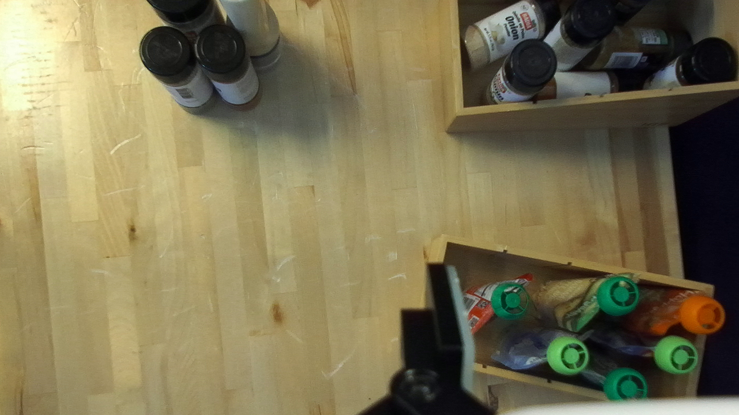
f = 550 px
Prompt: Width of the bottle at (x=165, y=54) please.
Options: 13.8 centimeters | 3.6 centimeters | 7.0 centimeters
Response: 3.6 centimeters

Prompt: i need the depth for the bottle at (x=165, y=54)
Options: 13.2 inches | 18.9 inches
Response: 18.9 inches

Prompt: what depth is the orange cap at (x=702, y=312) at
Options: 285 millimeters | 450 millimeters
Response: 450 millimeters

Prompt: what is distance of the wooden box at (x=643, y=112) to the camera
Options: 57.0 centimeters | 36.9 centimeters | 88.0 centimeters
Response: 57.0 centimeters

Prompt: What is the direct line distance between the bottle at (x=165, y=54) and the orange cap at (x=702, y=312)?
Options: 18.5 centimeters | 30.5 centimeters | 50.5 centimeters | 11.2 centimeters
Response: 50.5 centimeters

